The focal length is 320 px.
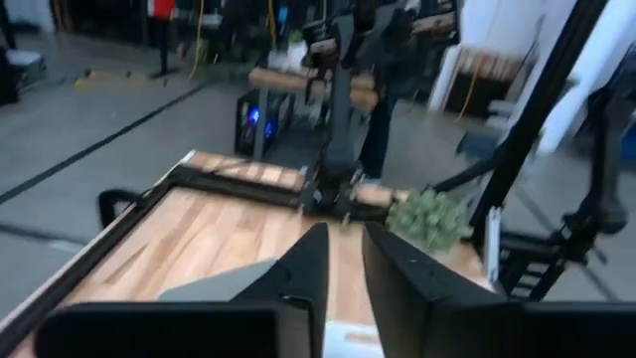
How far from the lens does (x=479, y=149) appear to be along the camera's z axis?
2.374m

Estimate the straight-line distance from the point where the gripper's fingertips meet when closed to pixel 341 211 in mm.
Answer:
656

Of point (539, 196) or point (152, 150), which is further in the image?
point (539, 196)

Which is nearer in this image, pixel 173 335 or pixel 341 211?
pixel 173 335

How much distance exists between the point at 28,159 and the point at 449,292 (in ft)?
10.046

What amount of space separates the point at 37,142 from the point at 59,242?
133.6 cm

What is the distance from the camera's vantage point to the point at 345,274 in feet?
2.006

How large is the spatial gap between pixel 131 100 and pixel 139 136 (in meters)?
1.030

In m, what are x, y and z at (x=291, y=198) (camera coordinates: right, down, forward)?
(-0.069, 0.039, 0.789)

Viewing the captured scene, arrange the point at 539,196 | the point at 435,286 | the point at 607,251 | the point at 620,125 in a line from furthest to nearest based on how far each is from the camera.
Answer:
the point at 539,196, the point at 607,251, the point at 620,125, the point at 435,286

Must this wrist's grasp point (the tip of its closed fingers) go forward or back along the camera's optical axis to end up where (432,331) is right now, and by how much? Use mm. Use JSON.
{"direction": "back", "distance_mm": 53}

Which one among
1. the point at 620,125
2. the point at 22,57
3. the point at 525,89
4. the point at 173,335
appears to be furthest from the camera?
the point at 525,89

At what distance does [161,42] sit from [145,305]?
5.406 metres

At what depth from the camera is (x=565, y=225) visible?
772mm

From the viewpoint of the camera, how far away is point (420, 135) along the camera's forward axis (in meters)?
4.110

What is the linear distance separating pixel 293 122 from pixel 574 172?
3.619 meters

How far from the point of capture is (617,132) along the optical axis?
693mm

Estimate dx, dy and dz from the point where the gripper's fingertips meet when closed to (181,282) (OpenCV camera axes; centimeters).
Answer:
(-24.0, 14.8, 42.2)

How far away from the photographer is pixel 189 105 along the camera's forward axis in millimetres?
3760

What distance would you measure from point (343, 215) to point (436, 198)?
218mm

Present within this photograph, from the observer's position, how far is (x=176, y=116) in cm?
339.6

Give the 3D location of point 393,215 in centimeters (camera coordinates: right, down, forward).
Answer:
(15.0, 6.7, 66.0)

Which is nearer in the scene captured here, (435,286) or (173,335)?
(173,335)

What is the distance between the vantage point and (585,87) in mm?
3568

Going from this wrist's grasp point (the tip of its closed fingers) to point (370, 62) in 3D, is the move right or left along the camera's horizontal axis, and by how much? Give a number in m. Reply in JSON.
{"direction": "right", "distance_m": 0.044}

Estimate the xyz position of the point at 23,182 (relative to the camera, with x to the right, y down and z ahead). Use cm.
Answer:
(-190.9, 0.0, 204.7)

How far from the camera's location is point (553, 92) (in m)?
0.578
